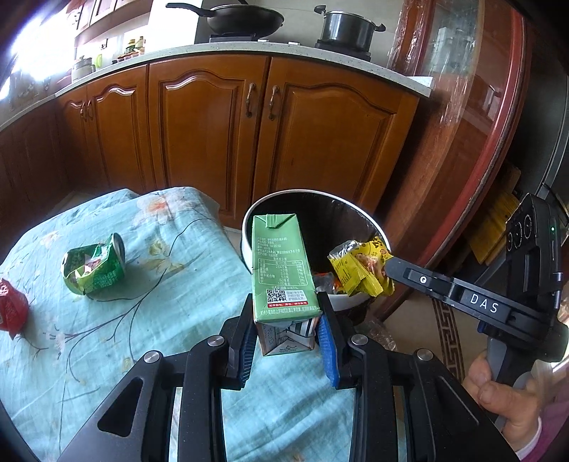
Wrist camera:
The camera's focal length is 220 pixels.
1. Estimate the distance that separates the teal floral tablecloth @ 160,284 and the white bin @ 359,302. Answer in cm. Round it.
22 cm
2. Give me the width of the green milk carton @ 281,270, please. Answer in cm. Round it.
3 cm
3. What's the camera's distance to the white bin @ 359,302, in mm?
230 mm
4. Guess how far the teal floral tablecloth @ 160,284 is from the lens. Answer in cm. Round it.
20 cm
